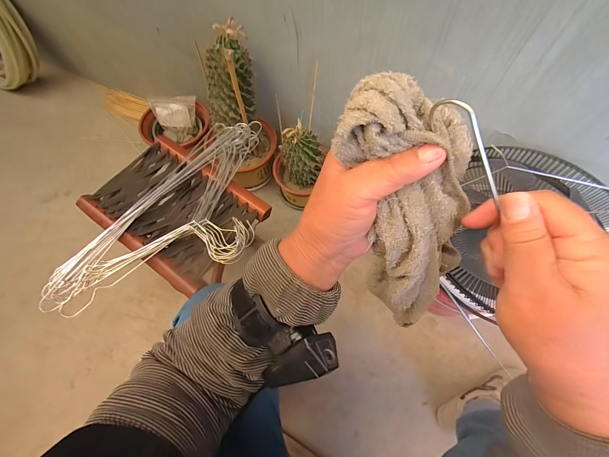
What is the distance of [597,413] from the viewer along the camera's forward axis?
14.5cm

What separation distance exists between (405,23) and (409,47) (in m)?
0.042

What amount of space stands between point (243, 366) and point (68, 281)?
39.1 centimetres

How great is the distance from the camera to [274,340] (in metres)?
0.235

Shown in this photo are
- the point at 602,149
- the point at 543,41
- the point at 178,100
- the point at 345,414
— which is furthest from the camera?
the point at 178,100

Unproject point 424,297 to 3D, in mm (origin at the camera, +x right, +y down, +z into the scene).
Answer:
(106, 61, 243)

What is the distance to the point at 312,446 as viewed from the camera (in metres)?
0.627

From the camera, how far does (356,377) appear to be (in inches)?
27.06

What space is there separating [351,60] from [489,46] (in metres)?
0.256

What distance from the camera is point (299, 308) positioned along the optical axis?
21.1 centimetres

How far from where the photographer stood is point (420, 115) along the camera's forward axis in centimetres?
17.2

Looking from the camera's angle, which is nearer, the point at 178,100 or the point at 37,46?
the point at 178,100

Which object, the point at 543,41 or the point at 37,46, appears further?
the point at 37,46

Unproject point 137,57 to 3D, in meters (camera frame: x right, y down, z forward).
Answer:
(-0.629, -0.644, 1.030)

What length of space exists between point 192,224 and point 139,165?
0.239m

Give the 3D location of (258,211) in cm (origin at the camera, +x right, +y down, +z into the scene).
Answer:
(-8.7, -3.2, 51.8)

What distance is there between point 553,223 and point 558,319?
0.053 metres

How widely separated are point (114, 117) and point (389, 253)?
4.841 ft

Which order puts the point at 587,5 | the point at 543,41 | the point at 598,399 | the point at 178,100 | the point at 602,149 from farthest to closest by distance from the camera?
the point at 178,100, the point at 602,149, the point at 543,41, the point at 587,5, the point at 598,399

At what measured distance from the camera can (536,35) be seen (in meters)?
0.418

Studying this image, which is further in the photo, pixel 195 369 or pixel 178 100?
pixel 178 100

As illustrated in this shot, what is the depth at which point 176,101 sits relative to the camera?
910 mm

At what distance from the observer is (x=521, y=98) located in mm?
493
